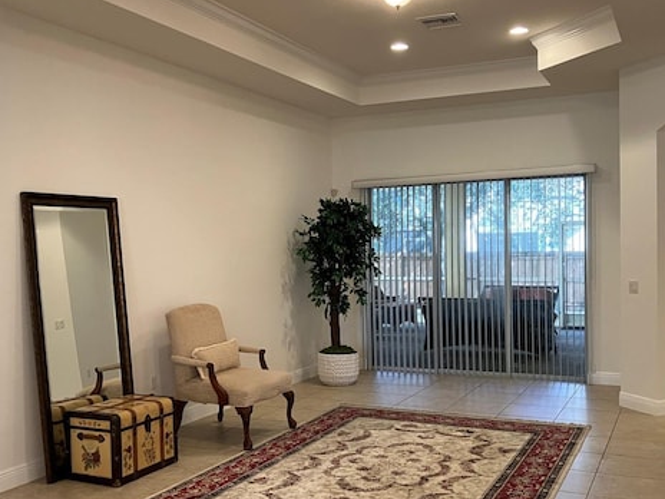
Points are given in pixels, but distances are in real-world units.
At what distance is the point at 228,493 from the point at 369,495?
82cm

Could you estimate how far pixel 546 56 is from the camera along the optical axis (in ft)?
20.7

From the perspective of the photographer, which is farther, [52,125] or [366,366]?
[366,366]

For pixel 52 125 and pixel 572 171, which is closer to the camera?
pixel 52 125

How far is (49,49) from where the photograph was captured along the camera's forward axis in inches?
190

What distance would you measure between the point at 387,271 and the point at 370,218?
65 cm

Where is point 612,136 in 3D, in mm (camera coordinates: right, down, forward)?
(2779, -1112, 7292)

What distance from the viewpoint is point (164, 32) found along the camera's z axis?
16.7 ft

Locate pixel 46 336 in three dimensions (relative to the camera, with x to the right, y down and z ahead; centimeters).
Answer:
(-181, 55, 459)

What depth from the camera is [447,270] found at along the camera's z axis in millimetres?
8146

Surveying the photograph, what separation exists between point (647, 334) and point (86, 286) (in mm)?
4439

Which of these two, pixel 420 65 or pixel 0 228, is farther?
pixel 420 65

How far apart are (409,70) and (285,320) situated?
2831mm

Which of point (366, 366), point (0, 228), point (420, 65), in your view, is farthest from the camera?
point (366, 366)

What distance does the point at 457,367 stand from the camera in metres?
8.12

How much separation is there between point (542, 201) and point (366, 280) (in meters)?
2.17

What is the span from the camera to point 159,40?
17.4 ft

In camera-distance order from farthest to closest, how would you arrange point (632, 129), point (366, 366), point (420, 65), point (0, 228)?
1. point (366, 366)
2. point (420, 65)
3. point (632, 129)
4. point (0, 228)

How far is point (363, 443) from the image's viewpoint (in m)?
5.22

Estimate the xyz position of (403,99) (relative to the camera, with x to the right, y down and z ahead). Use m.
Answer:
(0.73, -1.54, 7.61)

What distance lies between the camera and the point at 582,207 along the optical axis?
751 cm

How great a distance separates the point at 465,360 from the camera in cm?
808

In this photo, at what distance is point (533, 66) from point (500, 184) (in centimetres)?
136
